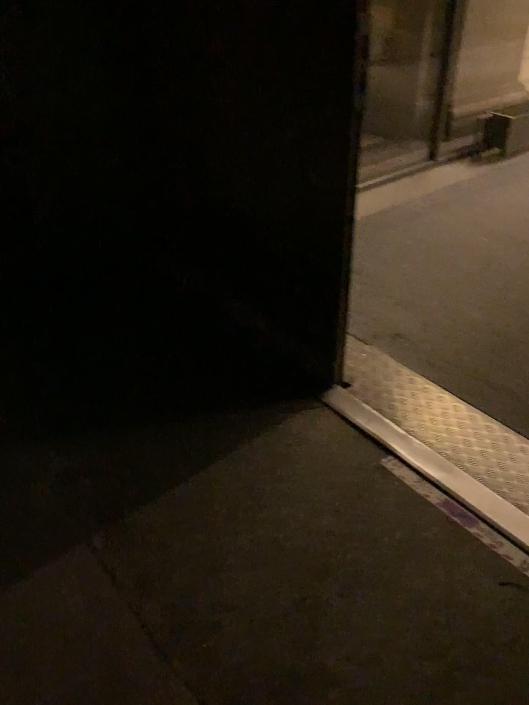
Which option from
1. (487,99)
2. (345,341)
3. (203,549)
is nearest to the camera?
(203,549)

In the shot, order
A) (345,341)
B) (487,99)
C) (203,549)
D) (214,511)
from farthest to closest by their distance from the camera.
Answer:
(487,99), (345,341), (214,511), (203,549)

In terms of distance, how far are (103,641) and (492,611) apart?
87 centimetres

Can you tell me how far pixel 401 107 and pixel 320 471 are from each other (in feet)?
11.8

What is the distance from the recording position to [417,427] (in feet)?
6.04

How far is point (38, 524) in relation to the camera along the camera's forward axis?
5.15 feet

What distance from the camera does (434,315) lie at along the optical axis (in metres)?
2.43

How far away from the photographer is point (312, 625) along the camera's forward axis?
132 cm

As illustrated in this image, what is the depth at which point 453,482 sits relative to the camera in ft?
5.32

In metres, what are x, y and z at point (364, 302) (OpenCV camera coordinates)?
(0.43, -0.22, 2.53)

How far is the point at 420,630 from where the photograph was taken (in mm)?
1295

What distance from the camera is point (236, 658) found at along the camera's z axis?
1269 mm

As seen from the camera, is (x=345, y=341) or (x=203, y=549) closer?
(x=203, y=549)

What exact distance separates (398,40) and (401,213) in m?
1.78

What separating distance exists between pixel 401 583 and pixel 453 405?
744mm

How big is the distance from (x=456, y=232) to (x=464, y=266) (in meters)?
0.37

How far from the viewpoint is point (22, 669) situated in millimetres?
1275

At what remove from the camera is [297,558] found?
57.4 inches

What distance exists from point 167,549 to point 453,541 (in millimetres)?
716

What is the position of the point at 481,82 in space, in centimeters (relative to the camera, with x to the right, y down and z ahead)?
(173, -215, 467)

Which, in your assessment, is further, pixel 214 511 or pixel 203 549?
pixel 214 511

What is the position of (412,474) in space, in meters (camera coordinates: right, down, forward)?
(0.41, 0.34, 1.66)
